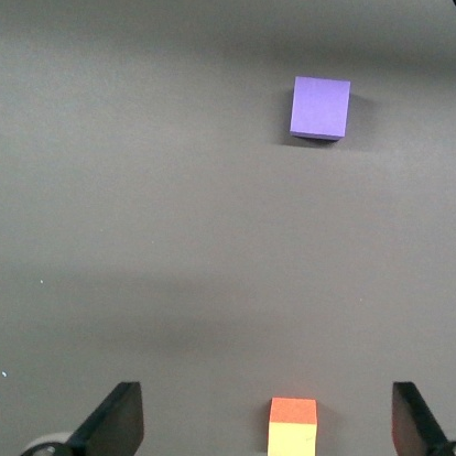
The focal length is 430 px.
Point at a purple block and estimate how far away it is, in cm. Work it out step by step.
Pixel: (319, 111)
Opposite edges: (317, 138), (323, 79)
Apparent span = √((323 − 317)² + (138 − 79)²) = 59 px
Physical span ≈ 6.4 cm
Distance from the camera = focal length × physical span ÷ apparent span = 430 × 6.4 ÷ 59 = 46.6 cm
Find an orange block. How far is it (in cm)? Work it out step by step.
Pixel: (292, 415)
Opposite edges: (268, 431), (316, 434)
Apparent span = √((316 − 268)² + (434 − 431)²) = 48 px
Physical span ≈ 5.9 cm
Distance from the camera = focal length × physical span ÷ apparent span = 430 × 5.9 ÷ 48 = 52.9 cm
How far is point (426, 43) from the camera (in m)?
0.51
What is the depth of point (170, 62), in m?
0.52
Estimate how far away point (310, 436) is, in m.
0.53
